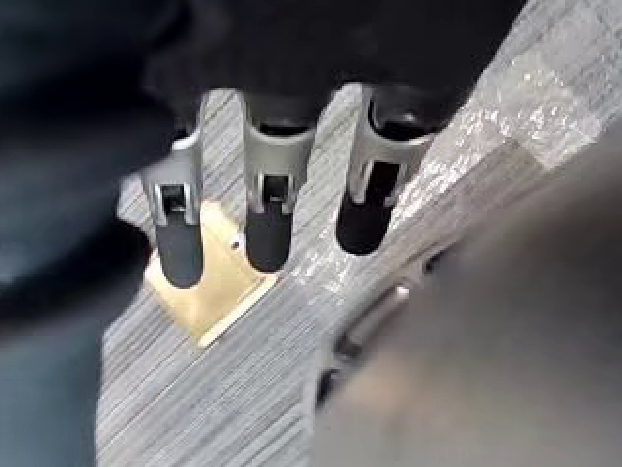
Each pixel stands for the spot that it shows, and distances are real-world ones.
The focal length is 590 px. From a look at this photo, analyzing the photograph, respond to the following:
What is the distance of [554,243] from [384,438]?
0.044m

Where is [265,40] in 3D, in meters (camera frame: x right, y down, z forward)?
(-0.004, -0.016, 0.054)

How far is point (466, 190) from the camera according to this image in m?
0.613

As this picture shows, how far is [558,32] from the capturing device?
60.9 cm

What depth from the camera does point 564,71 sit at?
606mm

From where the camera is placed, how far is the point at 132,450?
615 mm

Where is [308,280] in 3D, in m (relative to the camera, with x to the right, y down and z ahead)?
(-0.003, 0.050, 0.621)

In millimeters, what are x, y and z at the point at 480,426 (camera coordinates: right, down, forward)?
(25, 28, 87)

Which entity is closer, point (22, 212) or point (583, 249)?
point (22, 212)

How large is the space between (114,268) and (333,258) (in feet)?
1.839

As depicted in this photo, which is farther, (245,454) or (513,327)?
(245,454)

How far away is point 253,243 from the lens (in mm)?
170

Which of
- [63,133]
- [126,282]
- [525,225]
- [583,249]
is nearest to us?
[63,133]

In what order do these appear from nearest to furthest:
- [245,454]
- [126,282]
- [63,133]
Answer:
[63,133] < [126,282] < [245,454]

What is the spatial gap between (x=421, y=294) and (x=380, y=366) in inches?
0.83

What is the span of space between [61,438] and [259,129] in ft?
0.257

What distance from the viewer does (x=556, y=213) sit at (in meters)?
0.107

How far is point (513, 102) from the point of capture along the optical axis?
61.4 centimetres

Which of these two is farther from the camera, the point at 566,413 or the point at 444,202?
the point at 444,202

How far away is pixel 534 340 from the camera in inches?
3.44

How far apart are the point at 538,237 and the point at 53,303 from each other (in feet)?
0.260

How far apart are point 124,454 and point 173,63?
0.651m

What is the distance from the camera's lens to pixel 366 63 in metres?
0.061
